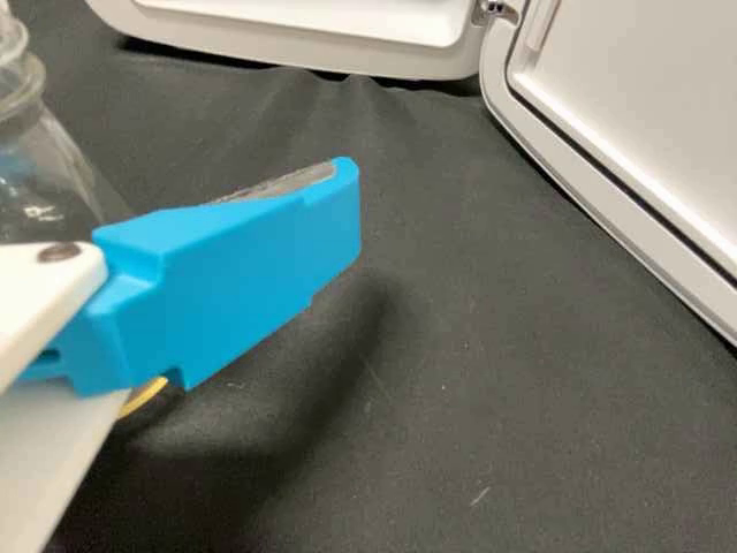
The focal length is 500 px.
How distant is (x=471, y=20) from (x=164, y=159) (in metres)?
0.205

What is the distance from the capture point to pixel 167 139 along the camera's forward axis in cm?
27.9

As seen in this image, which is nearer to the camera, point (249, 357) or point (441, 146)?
point (249, 357)

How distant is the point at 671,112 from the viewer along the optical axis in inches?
8.76

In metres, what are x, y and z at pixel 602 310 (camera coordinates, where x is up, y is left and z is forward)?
(-0.015, -0.109, 0.231)

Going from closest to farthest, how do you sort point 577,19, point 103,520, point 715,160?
1. point 103,520
2. point 715,160
3. point 577,19

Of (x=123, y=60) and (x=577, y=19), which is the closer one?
(x=577, y=19)

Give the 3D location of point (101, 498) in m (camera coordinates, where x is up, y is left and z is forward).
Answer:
(-0.067, 0.080, 0.155)

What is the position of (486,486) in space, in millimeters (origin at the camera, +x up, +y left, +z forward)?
(-71, -42, 171)

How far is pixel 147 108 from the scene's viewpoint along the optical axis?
0.970 ft

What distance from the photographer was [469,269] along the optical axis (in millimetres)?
239

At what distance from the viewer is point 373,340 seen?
20.5cm

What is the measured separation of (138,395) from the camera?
6.79 inches

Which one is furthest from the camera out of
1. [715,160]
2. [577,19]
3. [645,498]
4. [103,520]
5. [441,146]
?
[441,146]

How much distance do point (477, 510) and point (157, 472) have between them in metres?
0.104

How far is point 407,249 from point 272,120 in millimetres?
126

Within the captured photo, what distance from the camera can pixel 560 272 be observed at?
0.245 meters

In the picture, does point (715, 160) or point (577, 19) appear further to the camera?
point (577, 19)

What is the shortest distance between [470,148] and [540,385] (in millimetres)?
162

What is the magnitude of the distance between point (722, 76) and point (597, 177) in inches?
2.75

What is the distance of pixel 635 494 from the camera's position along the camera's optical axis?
6.93 inches

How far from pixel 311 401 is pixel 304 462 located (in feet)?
0.073

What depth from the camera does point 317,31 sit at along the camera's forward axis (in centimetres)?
32.5
